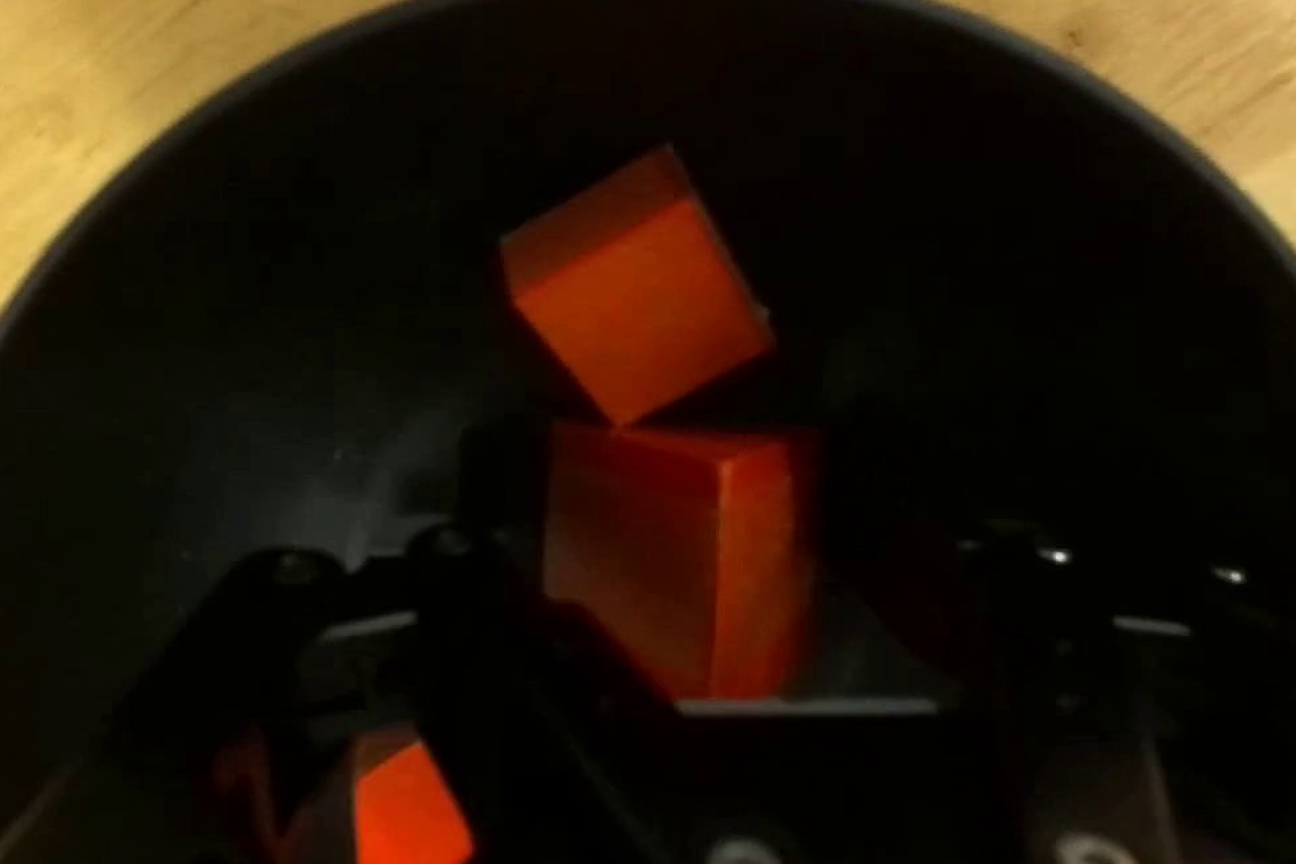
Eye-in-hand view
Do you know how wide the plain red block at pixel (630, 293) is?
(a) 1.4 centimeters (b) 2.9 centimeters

b

